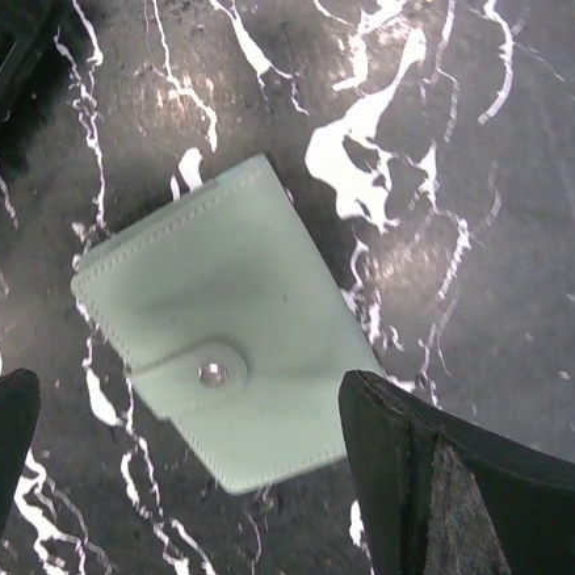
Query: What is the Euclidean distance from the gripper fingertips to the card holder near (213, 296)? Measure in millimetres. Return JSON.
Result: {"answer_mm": 31}
